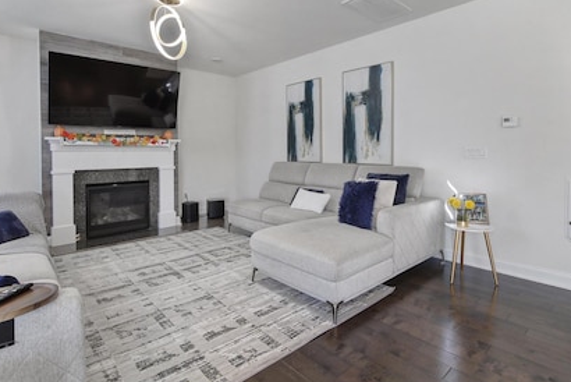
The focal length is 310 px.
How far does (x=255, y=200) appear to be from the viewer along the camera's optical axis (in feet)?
15.4

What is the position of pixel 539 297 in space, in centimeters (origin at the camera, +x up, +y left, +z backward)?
(-82, -200, -238)

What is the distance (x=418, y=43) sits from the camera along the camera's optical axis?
321cm

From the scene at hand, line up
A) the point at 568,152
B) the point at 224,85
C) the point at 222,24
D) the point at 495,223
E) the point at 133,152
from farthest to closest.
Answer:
the point at 224,85, the point at 133,152, the point at 222,24, the point at 495,223, the point at 568,152

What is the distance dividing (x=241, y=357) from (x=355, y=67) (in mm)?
3446

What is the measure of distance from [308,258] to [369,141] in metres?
2.15

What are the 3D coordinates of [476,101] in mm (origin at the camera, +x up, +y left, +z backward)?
(894, -1903, -2852)

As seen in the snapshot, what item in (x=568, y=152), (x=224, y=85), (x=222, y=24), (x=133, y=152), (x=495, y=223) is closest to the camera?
(x=568, y=152)

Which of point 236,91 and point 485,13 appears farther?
point 236,91

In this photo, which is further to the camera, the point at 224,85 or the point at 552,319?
the point at 224,85

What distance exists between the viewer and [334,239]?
245 cm

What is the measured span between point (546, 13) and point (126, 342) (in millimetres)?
3998

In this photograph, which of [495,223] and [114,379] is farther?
[495,223]

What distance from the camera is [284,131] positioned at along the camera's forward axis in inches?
204

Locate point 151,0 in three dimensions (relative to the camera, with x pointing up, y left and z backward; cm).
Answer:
(188, 129, -303)

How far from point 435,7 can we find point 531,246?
2.46 meters

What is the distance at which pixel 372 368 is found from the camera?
1.76 m

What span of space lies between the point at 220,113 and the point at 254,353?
15.9ft

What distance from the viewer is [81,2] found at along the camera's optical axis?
123 inches

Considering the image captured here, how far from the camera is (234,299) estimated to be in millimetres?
2615

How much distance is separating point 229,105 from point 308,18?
3122mm

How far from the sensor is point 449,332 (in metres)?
2.02

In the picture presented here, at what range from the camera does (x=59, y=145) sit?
4.23 m
